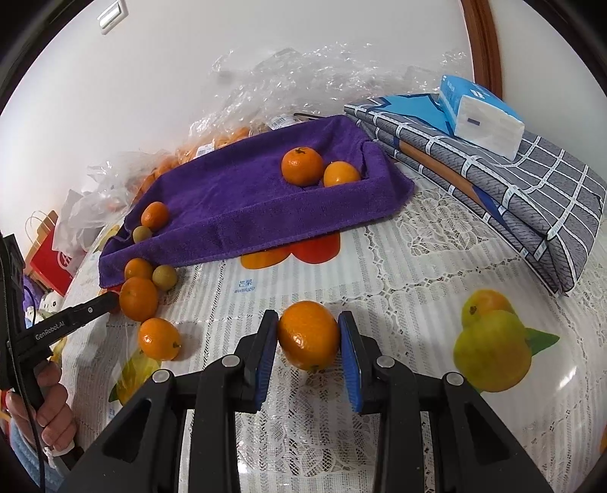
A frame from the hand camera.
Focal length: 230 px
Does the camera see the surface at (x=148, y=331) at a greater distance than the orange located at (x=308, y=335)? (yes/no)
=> yes
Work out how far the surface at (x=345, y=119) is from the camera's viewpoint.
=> 0.271 metres
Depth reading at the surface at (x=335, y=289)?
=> 0.148 metres
